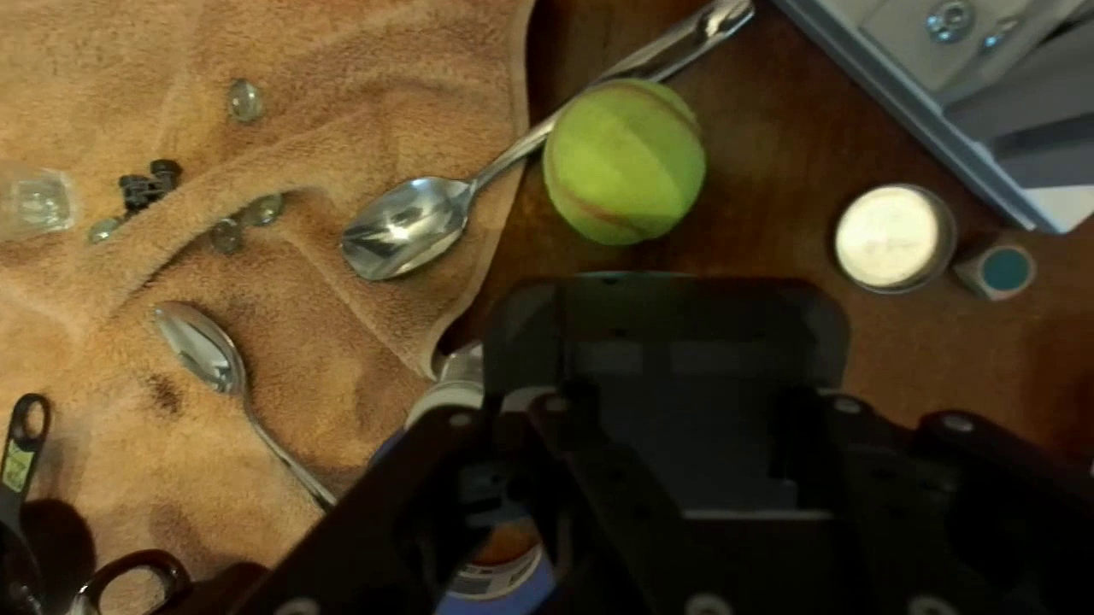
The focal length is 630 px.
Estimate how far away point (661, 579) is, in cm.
7.3
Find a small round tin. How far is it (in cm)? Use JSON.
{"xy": [898, 225], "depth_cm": 25.6}
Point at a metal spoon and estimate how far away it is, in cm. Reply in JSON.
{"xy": [400, 233], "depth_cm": 28.8}
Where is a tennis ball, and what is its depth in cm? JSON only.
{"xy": [625, 159], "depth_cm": 21.5}
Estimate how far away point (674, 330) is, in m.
0.146
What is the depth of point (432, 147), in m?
0.290
